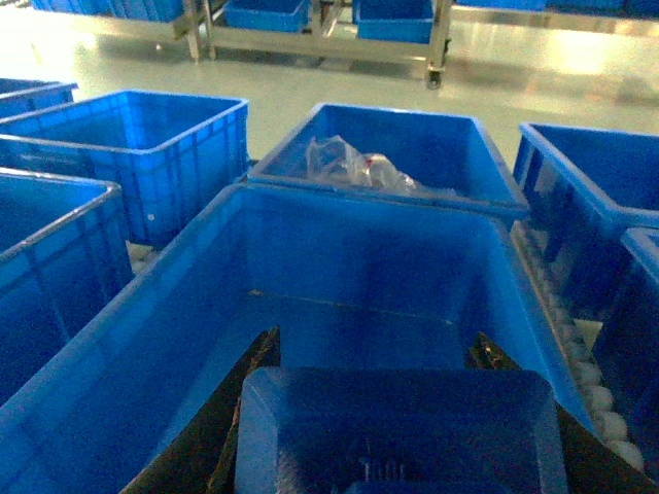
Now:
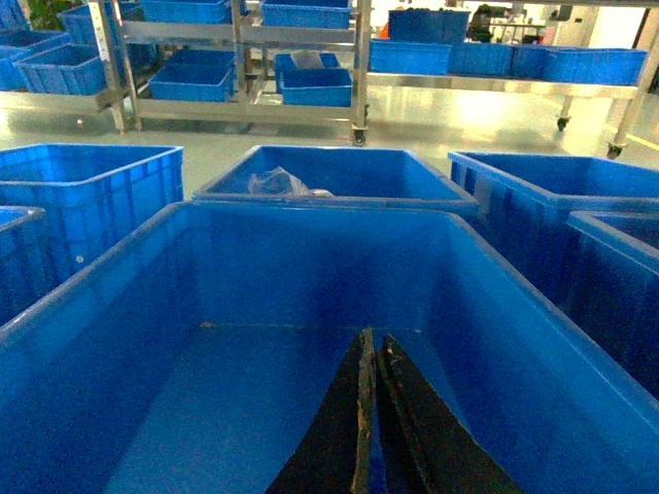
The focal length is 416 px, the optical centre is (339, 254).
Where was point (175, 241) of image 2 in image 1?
[230, 223]
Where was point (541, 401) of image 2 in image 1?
hidden
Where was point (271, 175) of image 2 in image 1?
[329, 141]
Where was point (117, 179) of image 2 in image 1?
[185, 142]
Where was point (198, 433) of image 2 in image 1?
hidden
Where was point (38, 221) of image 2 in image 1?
[115, 198]
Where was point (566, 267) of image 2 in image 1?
[613, 281]
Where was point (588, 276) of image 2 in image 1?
[632, 298]
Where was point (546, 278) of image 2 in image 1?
[591, 286]
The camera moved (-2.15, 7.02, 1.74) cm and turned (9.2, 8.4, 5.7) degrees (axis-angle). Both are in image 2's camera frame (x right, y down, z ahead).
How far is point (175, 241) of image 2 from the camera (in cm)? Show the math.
Same point in image 1: (230, 223)
Lens distortion: small
With the camera's turn undone = (230, 223) rotated by (-9.2, -8.4, -5.7) degrees = (162, 305)
Parallax in y = 305 - 241 = 64 px
Pixels from centre = 305 - 254 = 51 px
Depth = (focal length * move down - pixels from centre * move ahead) / parallax = (416 * 7.02 - 51 * 1.74) / 64 = (2920.32 - 88.74) / 64 = 2831.58 / 64 = 44.2 cm
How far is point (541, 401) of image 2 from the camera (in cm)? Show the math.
Same point in image 1: hidden, so can't triangulate
Estimated depth ~ 25.9 cm
